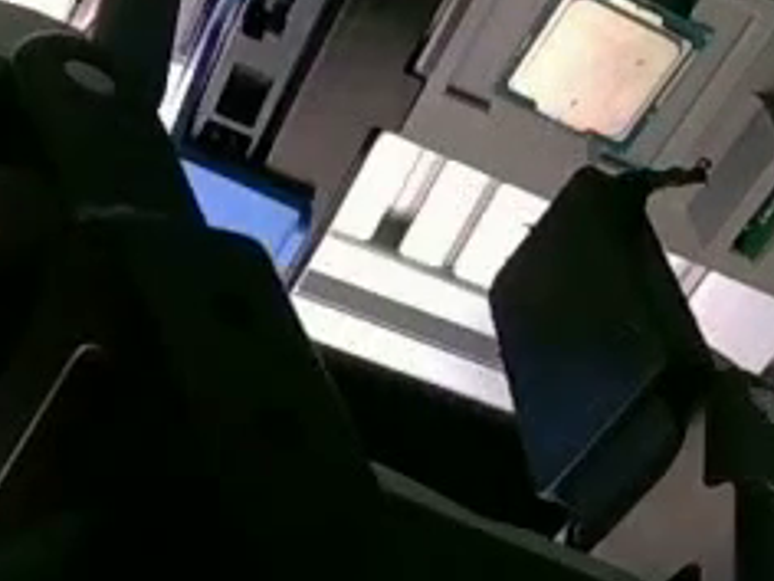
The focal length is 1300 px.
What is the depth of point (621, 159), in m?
0.318
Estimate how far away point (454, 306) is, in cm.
36.5
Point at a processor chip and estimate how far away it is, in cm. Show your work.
Position in the image: (605, 57)
Edges: (560, 123), (638, 5)
Size in pixels = sqrt((638 - 560)**2 + (123 - 5)**2) = 141 px
True size ~ 3.3 cm
Depth = focal length * true size / size in pixels = 1300 * 3.3 / 141 = 30.4 cm
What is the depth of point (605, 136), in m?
0.312
